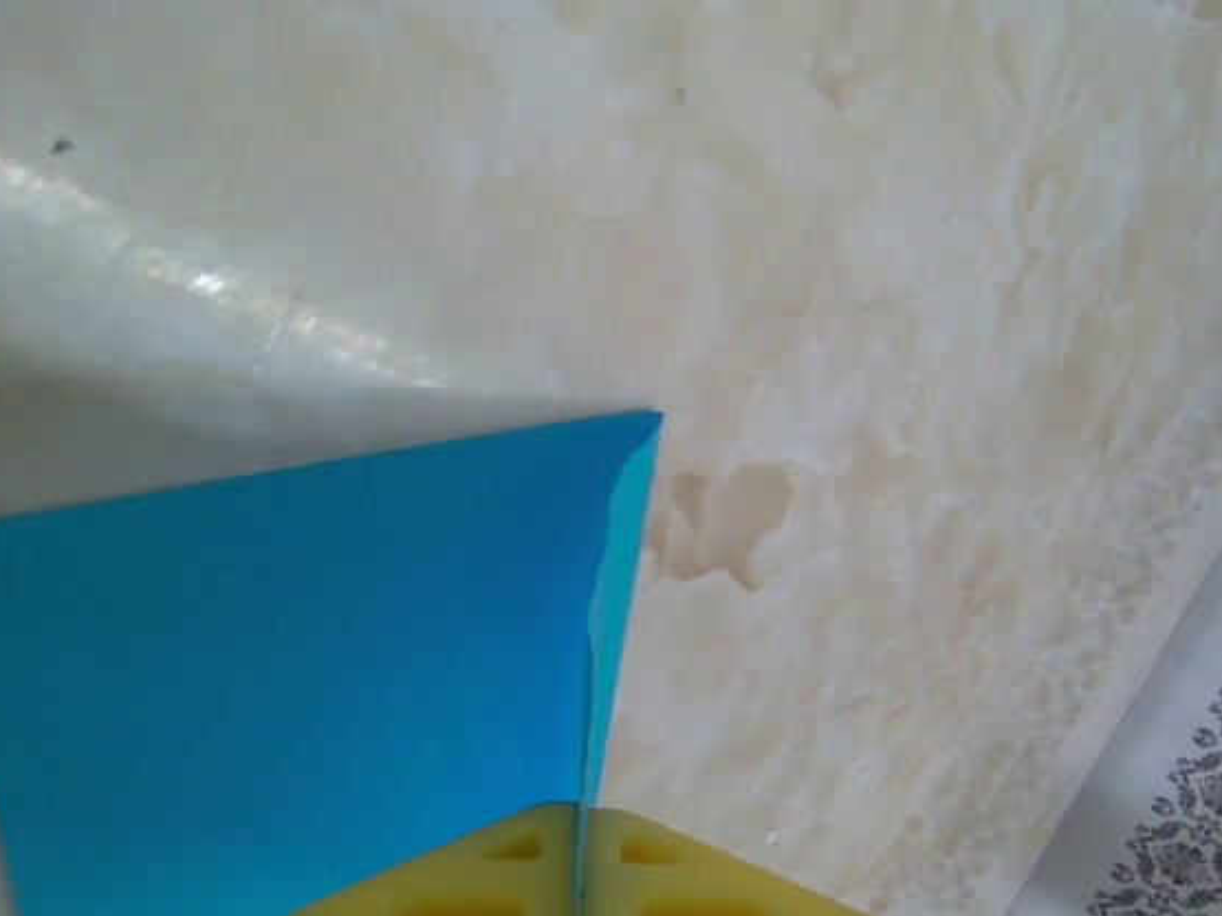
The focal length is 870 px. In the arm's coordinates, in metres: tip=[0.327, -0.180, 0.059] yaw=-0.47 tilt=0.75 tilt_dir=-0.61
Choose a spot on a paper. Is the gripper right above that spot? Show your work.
Paper: at (282, 681)
Going straight down, the gripper lands at: (371, 663)
Error right in the image ~ -0.013 m
Error up in the image ~ 0.003 m
Image right, in the arm's axes = (cos(yaw), sin(yaw)) = (cos(-0.47), sin(-0.47)) = (0.892, -0.453)
Image up, in the arm's axes = (-sin(yaw), cos(yaw)) = (0.453, 0.892)
Move = error right * image right + error up * image up = -0.013 * (0.892, -0.453) + 0.003 * (0.453, 0.892) = (-0.010, 0.009) m
Goal = tip + move = (0.327, -0.180) + (-0.010, 0.009) = (0.317, -0.171) m
Distance to move = sqrt((-0.010)**2 + 0.009**2) = 0.013 m
Lined up (within 0.02 m)? 0.013 < 0.02, so yes
